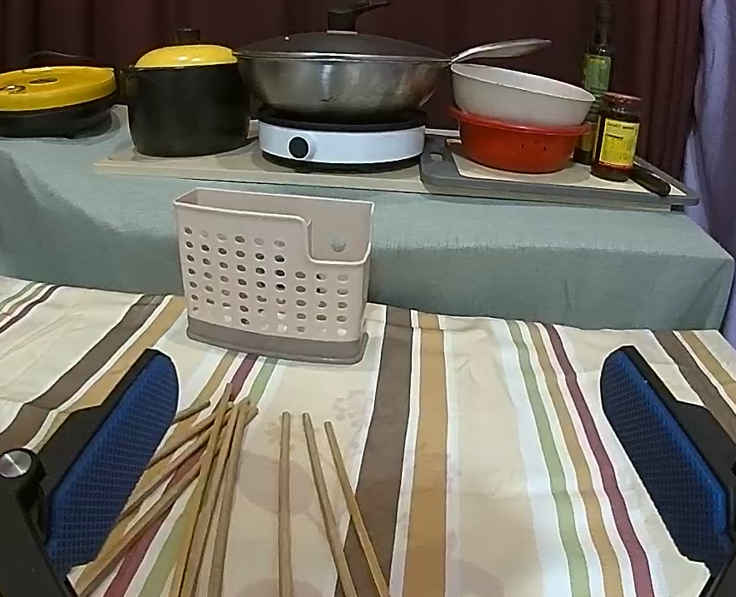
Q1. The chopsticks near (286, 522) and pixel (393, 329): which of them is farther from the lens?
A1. Pixel (393, 329).

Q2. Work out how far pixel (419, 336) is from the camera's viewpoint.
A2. ~550 mm.

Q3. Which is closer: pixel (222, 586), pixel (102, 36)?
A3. Pixel (222, 586).

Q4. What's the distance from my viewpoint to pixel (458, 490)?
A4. ~356 mm.

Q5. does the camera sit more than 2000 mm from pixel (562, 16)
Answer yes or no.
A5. No.

